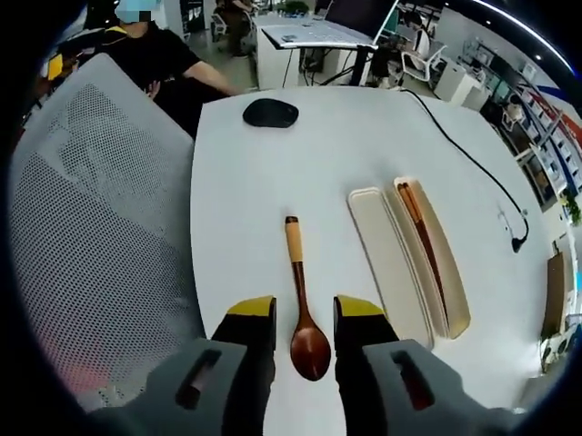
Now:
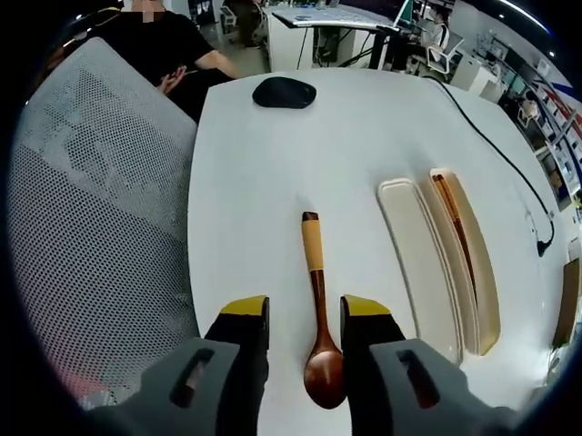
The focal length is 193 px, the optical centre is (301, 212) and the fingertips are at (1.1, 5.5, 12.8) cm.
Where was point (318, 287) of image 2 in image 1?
[299, 275]
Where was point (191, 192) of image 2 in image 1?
[191, 203]
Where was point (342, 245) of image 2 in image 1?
[318, 243]
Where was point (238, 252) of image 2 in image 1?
[233, 252]
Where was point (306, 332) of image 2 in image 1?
[291, 316]
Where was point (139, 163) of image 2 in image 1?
[143, 172]
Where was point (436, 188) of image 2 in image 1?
[399, 195]
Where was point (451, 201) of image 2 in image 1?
[415, 205]
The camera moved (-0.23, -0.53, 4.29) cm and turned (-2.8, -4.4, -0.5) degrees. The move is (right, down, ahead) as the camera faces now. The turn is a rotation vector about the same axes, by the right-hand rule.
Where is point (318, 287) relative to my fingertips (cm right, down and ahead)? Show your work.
In image 1: (299, 275)
Lens distortion: small
Without the rotation = (299, 275) rotated by (2.8, 4.4, 0.5) degrees = (313, 265)
Parallax in y = 265 - 287 = -22 px
Pixels from centre = 265 - 212 = 53 px
Depth = (focal length · move down - pixels from centre · move ahead) / parallax = (193 · (-0.53) - 53 · 4.29) / (-22) = (-102.29 - 227.37) / (-22) = -329.66 / (-22) = 15.0 cm
Right of the camera ≈ 1.4 cm
Down from the camera ≈ 6.1 cm
From the fingertips = (right, down, depth) - fingertips = (1.4, 6.1, 15.0) - (1.1, 5.5, 12.8) = (0.3, 0.6, 2.2) cm
Would the fingertips close on that exact spot? no
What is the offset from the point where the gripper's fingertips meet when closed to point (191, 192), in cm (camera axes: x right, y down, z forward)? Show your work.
In image 1: (191, 203)
Lens distortion: too large to triangulate
Depth by eye ≈ 20.0 cm
Right of the camera ≈ -12.9 cm
Down from the camera ≈ -2.4 cm
From the fingertips = (right, down, depth) - fingertips = (-12.9, -2.4, 20.0) - (1.1, 5.5, 12.8) = (-14.0, -7.9, 7.2) cm
Would the fingertips close on that exact spot? no
